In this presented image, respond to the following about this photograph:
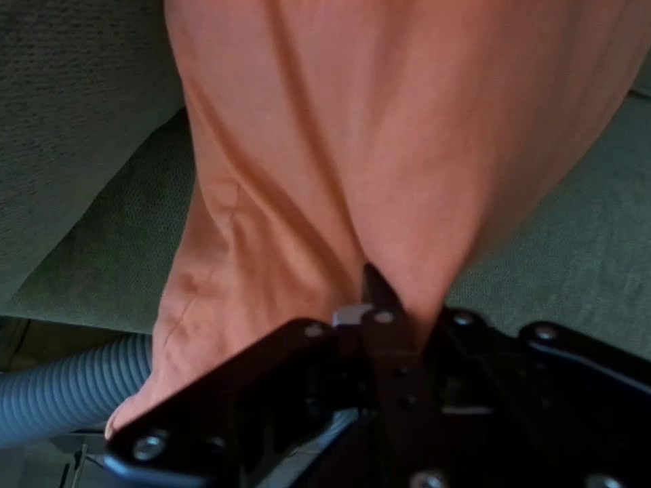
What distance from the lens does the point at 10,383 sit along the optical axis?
0.806 meters

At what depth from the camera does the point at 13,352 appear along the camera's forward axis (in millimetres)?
957

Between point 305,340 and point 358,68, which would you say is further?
point 358,68

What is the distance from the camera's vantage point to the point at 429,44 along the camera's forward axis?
142 mm

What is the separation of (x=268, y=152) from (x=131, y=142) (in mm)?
192

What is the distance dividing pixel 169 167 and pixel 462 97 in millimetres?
290

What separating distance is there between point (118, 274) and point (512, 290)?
0.354m

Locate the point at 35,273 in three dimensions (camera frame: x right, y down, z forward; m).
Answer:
(-0.245, 0.025, 0.409)

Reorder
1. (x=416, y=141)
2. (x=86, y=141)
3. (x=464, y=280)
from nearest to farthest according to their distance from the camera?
(x=416, y=141) < (x=86, y=141) < (x=464, y=280)

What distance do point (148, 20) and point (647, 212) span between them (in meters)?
0.493

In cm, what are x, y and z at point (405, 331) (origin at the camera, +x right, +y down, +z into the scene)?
(1.9, 2.1, 12.2)

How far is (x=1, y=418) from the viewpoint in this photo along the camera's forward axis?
0.785 metres

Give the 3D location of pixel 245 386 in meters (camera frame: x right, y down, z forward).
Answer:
(-0.016, 0.028, 0.098)

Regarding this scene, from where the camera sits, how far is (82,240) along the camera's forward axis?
0.394m

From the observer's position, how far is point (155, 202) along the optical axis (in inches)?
15.25

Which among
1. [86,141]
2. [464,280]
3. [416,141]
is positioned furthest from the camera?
[464,280]

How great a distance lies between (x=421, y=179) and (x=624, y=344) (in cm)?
48.0

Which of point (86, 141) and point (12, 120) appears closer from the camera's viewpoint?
point (12, 120)

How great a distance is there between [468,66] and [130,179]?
30.3 centimetres

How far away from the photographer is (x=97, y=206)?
37.8 centimetres

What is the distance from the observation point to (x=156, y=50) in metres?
0.270

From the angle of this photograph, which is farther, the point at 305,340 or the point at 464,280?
the point at 464,280

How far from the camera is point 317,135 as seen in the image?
0.161 metres
